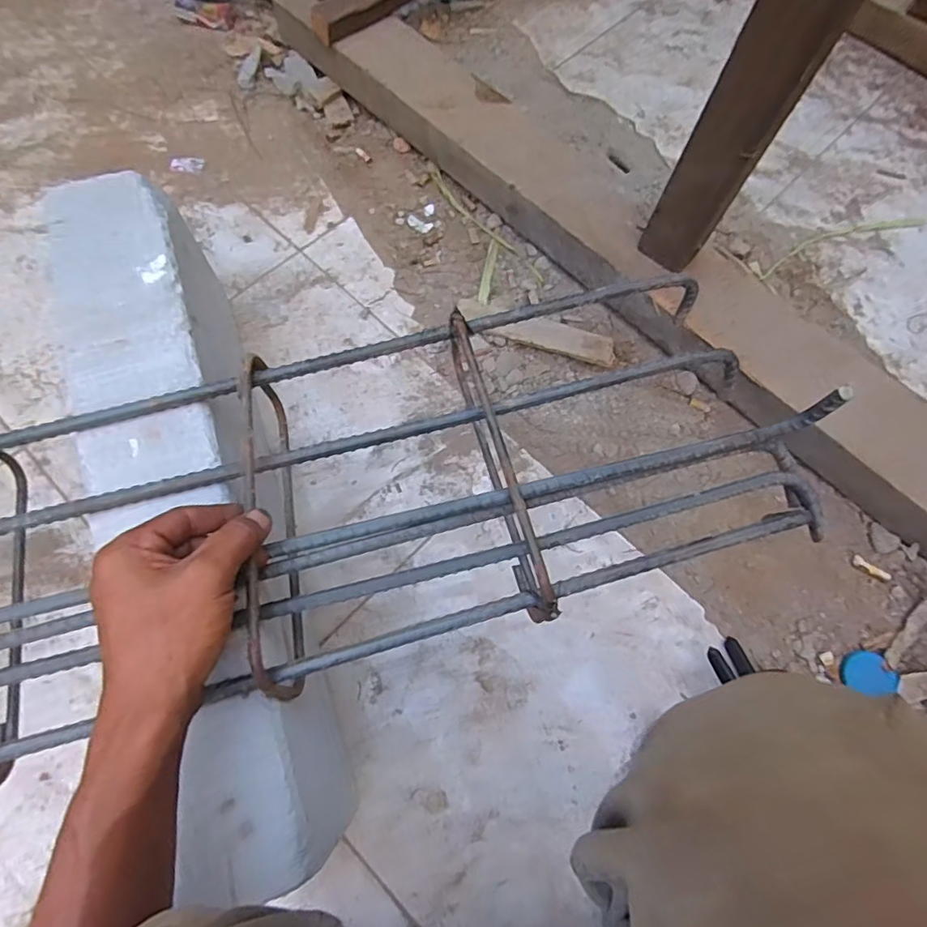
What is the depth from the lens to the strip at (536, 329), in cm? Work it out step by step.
Opposite edges: (458, 308), (616, 355)
True size parallel to the image plane ≈ 20.8 cm
Size in pixels = sqrt((616 - 458)^2 + (355 - 308)^2) = 165 px
Focal length ≈ 550 px
Distance from the camera = focal length * true size / size in pixels = 550 * 20.8 / 165 = 69.3 cm
